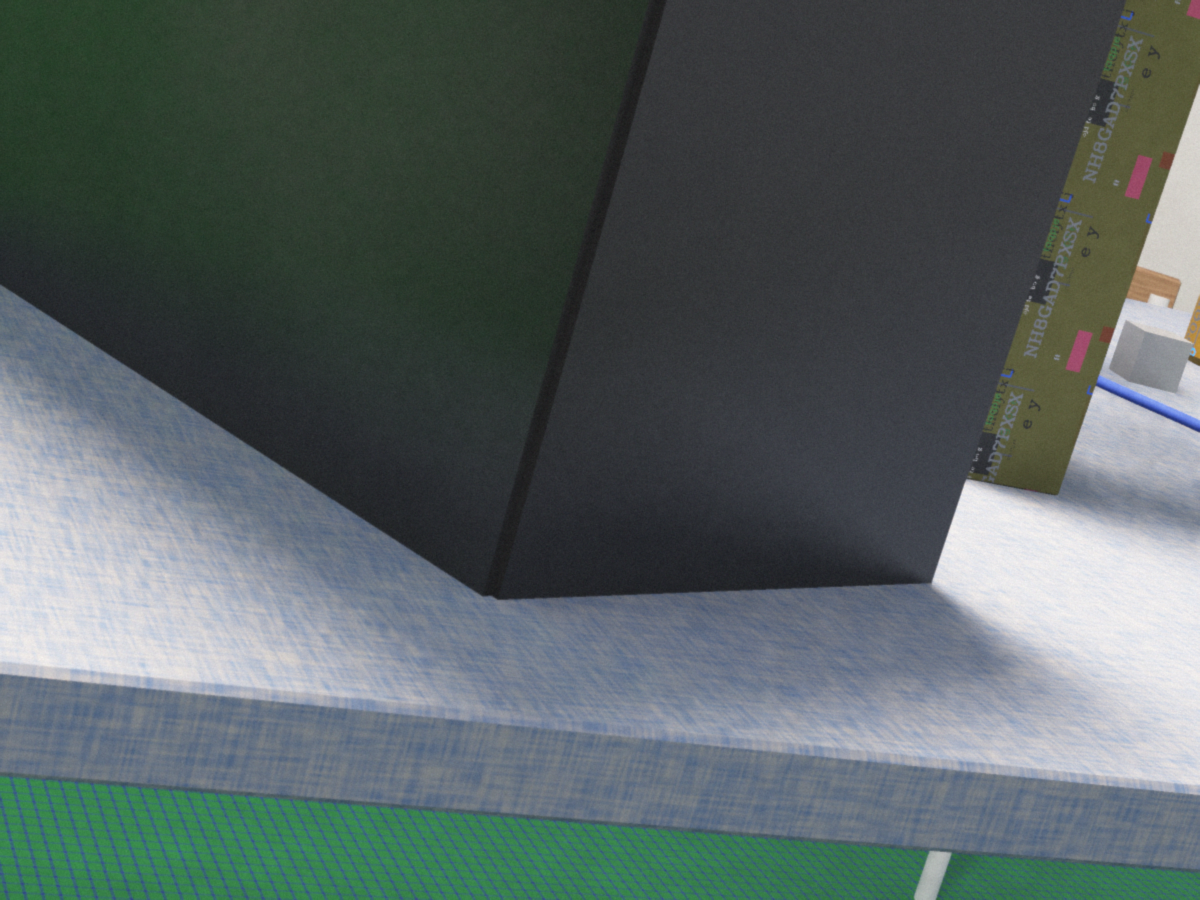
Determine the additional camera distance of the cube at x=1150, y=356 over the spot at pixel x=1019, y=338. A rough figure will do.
roughly 43 cm
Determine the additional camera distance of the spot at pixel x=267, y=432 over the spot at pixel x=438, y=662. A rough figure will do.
roughly 13 cm
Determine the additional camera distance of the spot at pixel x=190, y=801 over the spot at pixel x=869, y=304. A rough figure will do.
roughly 185 cm
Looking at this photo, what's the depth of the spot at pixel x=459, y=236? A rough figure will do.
roughly 60 cm
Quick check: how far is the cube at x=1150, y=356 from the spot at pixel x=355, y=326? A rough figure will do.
roughly 82 cm
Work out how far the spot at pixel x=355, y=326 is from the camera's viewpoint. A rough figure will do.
roughly 63 cm
